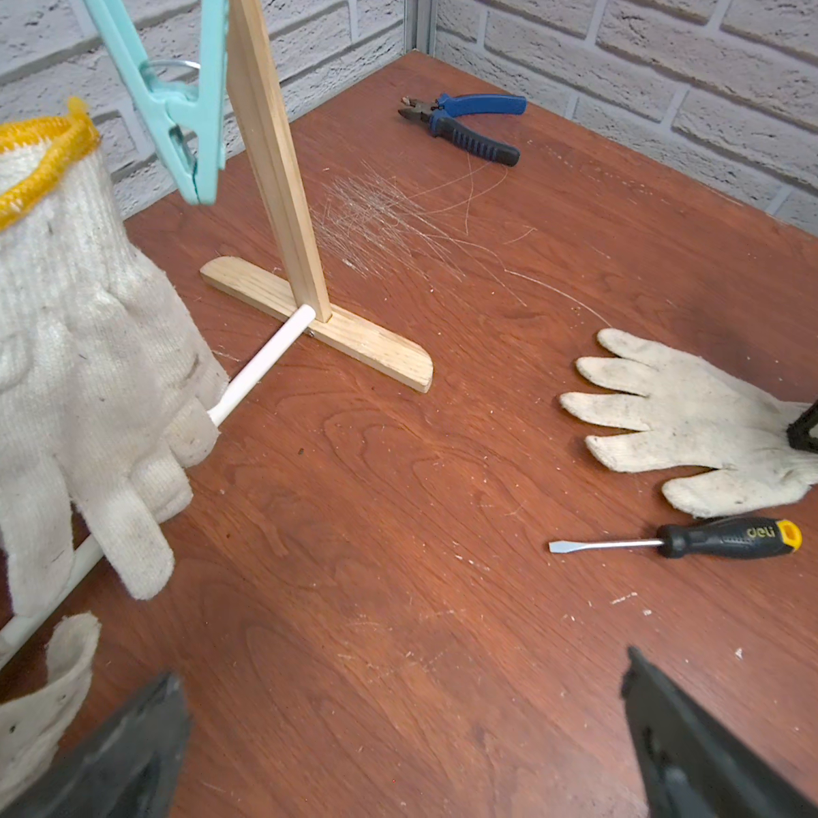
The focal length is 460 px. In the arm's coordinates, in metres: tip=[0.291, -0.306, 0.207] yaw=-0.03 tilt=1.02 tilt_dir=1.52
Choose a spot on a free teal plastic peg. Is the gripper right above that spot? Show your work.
Free teal plastic peg: pixel (169, 107)
Spot straight below the gripper: (400, 710)
Gap right in the image: about -0.087 m
Gap up in the image: about 0.168 m
Image right, in the arm's axes = (cos(yaw), sin(yaw)) = (cos(-0.03), sin(-0.03)) = (1.000, -0.030)
Image up, in the arm's axes = (-sin(yaw), cos(yaw)) = (0.030, 1.000)
Move = gap right * image right + gap up * image up = -0.087 * (1.000, -0.030) + 0.168 * (0.030, 1.000) = (-0.082, 0.171) m
New position = tip + move = (0.291, -0.306) + (-0.082, 0.171) = (0.209, -0.135) m
Distance to move = sqrt((-0.082)^2 + 0.171^2) = 0.190 m
Lined up (within 0.02 m)? 0.190 >= 0.02, so no
